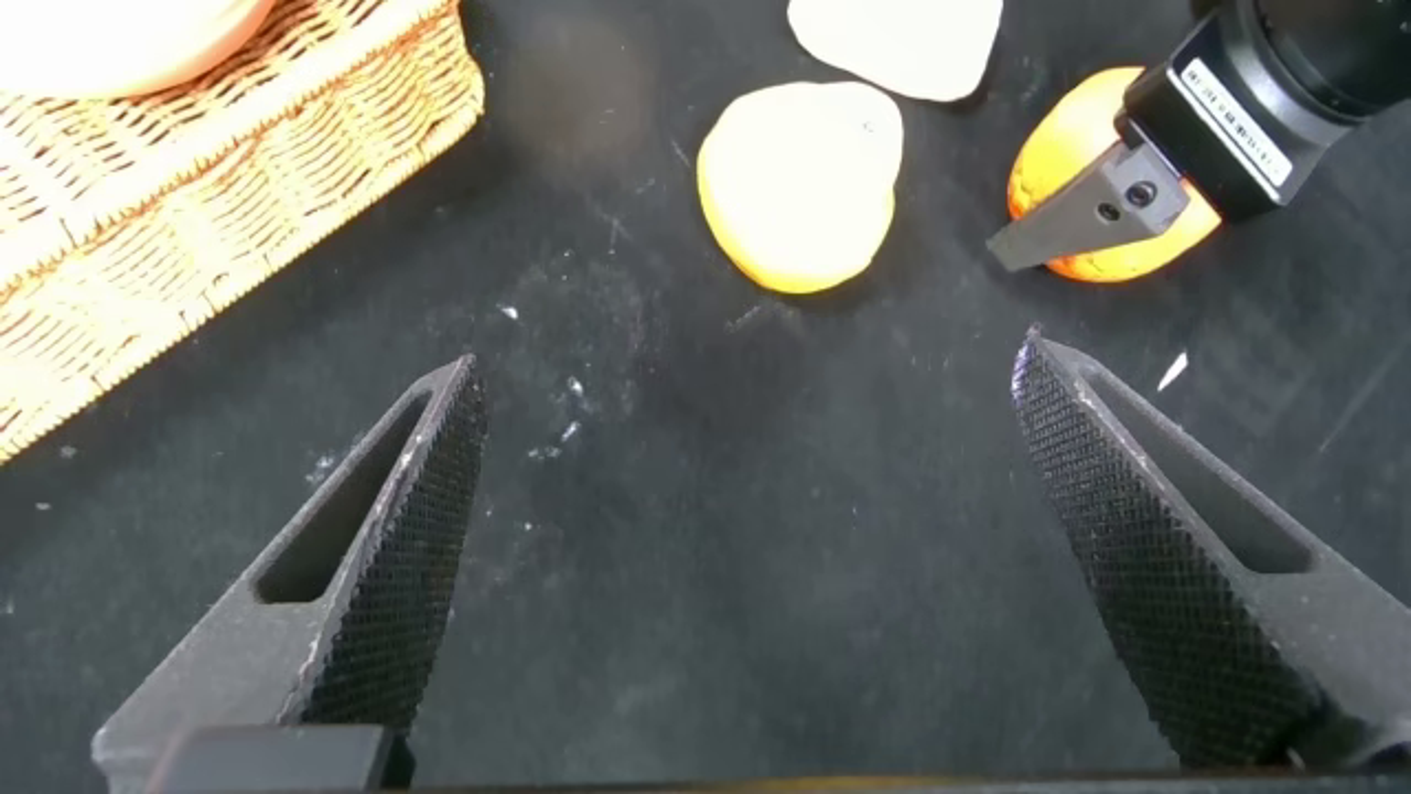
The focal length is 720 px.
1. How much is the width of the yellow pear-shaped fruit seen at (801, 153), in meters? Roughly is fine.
0.07 m
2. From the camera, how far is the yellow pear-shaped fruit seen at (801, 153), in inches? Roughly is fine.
10 in
